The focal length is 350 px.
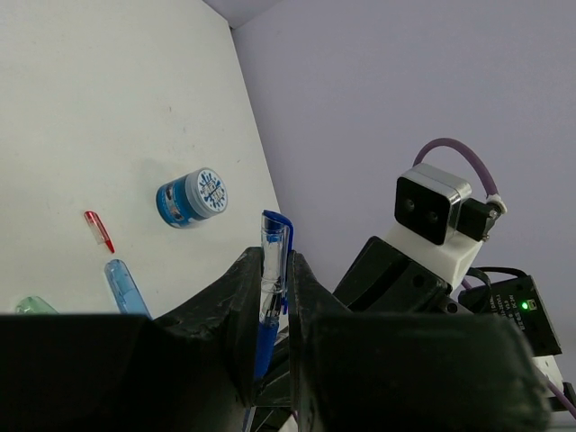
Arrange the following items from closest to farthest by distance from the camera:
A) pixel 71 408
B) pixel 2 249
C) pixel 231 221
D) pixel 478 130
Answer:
pixel 71 408
pixel 2 249
pixel 231 221
pixel 478 130

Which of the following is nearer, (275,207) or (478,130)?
(478,130)

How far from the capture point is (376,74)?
0.74 m

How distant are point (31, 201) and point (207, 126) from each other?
0.35 metres

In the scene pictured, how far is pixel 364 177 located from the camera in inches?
29.89

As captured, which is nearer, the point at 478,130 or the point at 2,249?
the point at 2,249

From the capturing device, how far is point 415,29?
0.70 m

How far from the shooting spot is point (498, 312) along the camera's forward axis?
0.25 metres

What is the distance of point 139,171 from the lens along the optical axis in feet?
1.47

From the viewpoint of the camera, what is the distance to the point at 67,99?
0.38 meters

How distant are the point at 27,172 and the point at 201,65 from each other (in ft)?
1.39

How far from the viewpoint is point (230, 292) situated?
0.314ft

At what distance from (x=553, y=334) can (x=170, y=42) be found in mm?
640

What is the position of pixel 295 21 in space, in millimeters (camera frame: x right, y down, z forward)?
(17, -455, 805)

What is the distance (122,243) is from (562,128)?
28.59 inches

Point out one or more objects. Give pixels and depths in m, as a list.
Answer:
- blue pen (274, 236): 0.141 m

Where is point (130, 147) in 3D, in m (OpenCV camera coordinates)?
(-0.200, -0.092, 0.447)

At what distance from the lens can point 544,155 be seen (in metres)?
0.63
